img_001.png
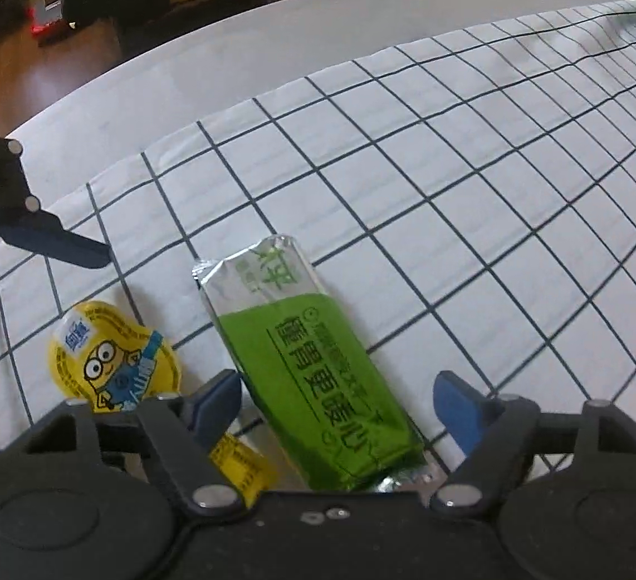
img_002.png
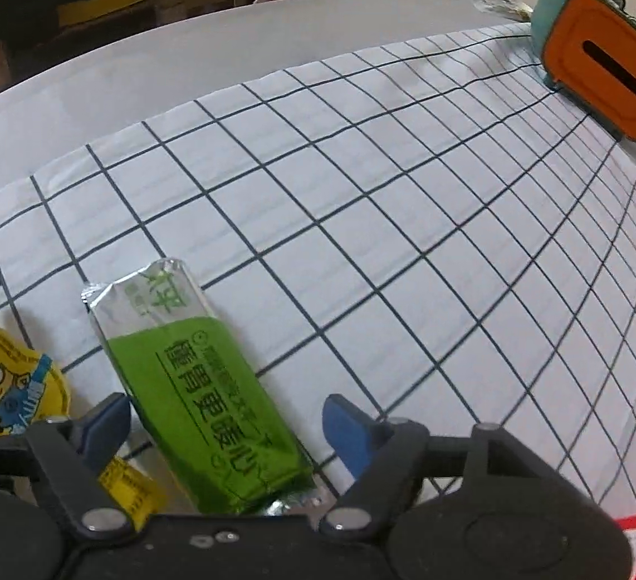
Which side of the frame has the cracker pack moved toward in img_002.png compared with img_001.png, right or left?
left
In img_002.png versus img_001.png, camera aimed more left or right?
right
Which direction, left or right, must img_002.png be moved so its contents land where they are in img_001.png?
right
